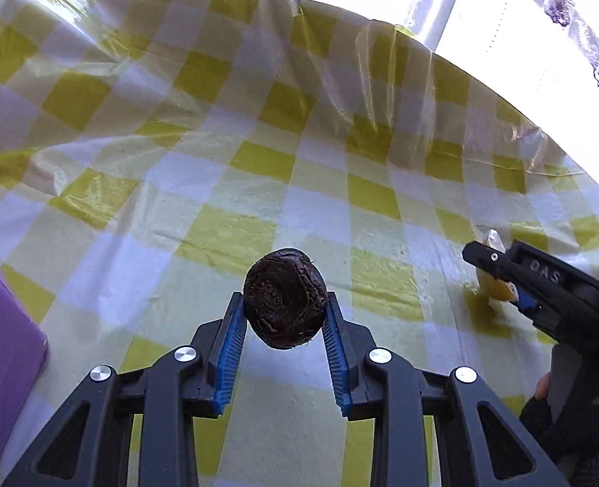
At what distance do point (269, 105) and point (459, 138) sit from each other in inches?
10.18

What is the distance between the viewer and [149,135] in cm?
23.6

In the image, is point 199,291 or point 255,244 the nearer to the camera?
point 199,291

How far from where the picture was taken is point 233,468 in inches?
3.70

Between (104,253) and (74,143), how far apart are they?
0.141m

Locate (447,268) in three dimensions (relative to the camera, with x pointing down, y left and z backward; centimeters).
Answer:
(2.4, -13.5, -23.6)

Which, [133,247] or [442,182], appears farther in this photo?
[442,182]

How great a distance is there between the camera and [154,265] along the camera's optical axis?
15.2 centimetres

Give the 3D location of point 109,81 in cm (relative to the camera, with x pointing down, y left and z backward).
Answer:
(-16.4, 19.4, -20.9)

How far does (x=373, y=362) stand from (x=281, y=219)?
15.1 centimetres

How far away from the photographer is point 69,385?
89 millimetres

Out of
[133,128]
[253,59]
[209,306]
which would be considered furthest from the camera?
[253,59]

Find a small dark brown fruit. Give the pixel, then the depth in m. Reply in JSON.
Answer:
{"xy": [285, 300], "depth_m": 0.110}

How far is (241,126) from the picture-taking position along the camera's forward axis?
0.981 feet

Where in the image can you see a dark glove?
(581,429)

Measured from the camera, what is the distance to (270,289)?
11.2cm

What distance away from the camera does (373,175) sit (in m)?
0.313

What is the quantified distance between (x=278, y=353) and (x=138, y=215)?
129 millimetres

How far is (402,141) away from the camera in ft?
1.120
